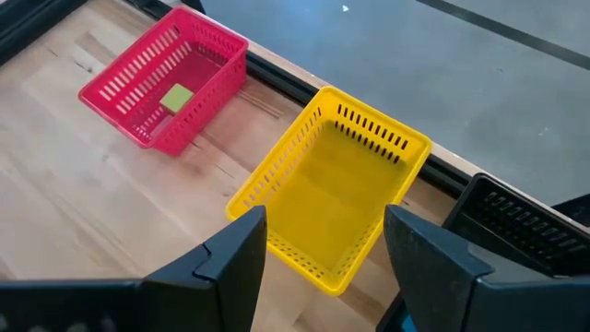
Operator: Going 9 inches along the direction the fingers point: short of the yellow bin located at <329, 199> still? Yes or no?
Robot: no
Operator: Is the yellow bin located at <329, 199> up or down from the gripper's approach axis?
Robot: down
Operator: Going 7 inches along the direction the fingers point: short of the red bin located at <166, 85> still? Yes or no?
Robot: yes
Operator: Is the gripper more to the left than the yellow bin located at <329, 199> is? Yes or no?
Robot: yes
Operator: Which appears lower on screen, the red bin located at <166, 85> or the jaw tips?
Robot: the jaw tips
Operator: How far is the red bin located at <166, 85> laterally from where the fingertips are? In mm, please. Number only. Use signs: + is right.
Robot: -174
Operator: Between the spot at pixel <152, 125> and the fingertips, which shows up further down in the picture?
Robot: the fingertips
